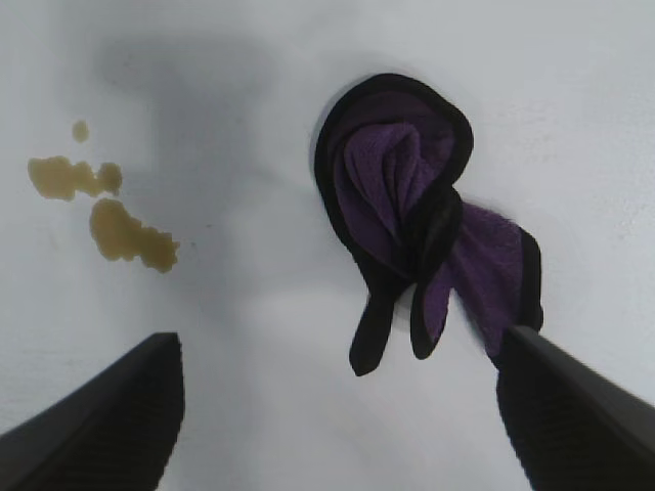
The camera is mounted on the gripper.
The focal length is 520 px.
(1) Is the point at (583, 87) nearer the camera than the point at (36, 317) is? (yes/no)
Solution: Yes
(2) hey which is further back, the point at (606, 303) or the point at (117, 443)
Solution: point at (606, 303)
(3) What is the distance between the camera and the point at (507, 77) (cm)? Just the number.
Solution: 25.4
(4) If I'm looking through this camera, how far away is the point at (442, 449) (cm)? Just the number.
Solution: 27.6
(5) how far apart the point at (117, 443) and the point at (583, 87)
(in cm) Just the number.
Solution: 24.3
